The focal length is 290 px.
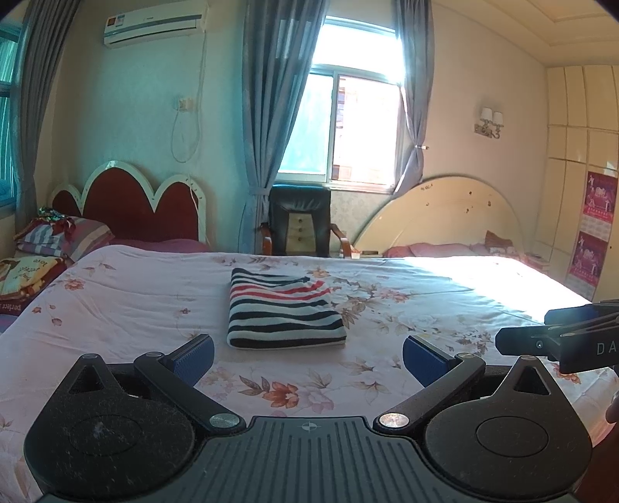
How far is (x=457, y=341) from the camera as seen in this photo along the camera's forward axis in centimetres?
57.0

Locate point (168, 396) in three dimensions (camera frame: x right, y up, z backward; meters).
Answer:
(-0.040, -0.036, -0.070)

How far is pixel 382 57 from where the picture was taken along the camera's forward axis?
6.003 feet

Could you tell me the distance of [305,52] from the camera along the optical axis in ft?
5.371

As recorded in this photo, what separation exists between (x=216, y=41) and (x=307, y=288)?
2.042 m

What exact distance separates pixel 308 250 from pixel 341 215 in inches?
16.48

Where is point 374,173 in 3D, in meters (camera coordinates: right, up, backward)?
(0.521, 0.764, -2.211)

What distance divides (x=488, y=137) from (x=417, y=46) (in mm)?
1086

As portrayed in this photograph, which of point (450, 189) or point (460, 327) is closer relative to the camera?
point (460, 327)

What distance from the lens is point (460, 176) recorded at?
2.237 meters

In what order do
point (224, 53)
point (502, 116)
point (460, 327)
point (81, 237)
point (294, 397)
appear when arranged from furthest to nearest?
point (502, 116) → point (224, 53) → point (81, 237) → point (460, 327) → point (294, 397)

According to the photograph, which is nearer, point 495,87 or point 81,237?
point 81,237

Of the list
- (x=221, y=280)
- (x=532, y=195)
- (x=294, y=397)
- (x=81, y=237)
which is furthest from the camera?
(x=532, y=195)

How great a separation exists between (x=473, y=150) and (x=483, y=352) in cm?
236.2

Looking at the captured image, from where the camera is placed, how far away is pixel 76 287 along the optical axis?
551mm

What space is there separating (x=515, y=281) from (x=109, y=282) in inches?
53.03

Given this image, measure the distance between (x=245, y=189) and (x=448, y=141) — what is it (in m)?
1.737

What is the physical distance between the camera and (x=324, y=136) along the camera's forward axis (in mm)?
2039

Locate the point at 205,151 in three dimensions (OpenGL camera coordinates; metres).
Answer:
(-0.747, 0.840, -1.869)

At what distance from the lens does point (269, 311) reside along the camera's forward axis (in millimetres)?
558

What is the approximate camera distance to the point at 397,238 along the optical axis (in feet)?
7.648

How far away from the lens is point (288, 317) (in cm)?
54.7

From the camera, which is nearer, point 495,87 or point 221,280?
point 221,280
